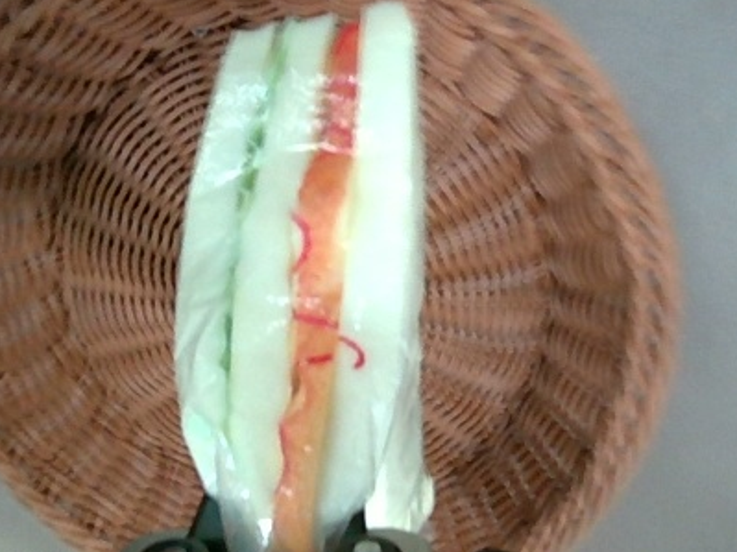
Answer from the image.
Give a pixel on a sandwich, and its distance along the optical axis in inches.
<311, 344>, 5.6 in
